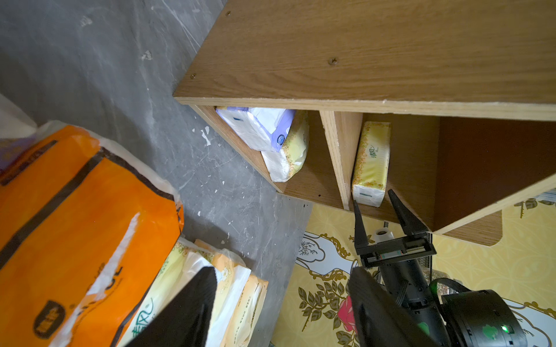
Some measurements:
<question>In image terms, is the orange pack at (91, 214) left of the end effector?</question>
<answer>yes</answer>
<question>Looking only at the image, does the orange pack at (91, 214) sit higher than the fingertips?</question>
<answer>yes</answer>
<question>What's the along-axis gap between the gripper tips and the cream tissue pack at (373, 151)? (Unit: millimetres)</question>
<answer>~252 mm</answer>
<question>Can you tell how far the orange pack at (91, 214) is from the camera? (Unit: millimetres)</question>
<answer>~101 mm</answer>
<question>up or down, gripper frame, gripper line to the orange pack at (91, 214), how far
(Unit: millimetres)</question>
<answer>22 mm up</answer>
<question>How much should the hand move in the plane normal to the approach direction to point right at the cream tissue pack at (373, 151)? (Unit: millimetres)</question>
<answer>164 mm to the right, 39 mm down</answer>
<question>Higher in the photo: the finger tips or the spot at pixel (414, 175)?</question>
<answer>the spot at pixel (414, 175)</answer>
